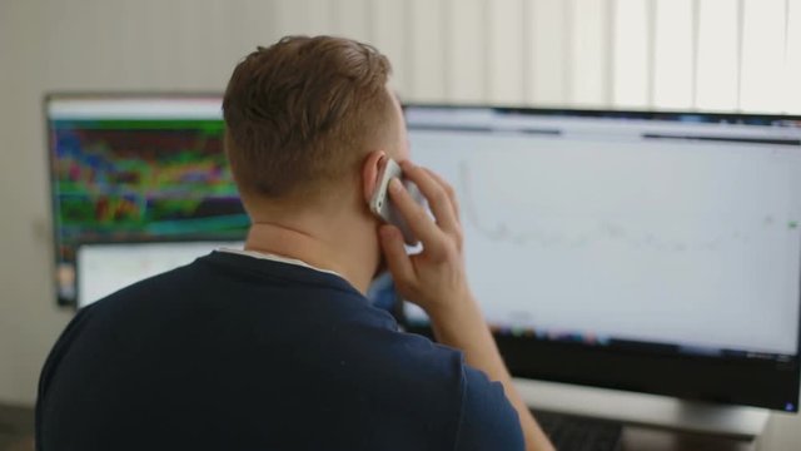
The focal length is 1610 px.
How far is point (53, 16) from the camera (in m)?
2.625
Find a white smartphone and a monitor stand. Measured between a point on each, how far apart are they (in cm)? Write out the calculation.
White smartphone: pixel (387, 203), depth ≈ 163.5 cm
Monitor stand: pixel (645, 409), depth ≈ 217.0 cm
Difference across the image ≈ 43.5 cm
Depth difference = 217.0 − 163.5 = 53.5 cm
Straight-line distance = √(difference across the image² + depth difference²) = √(43.5² + 53.5²) = 69.0 cm
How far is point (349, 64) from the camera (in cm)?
154.6
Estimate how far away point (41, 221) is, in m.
2.676
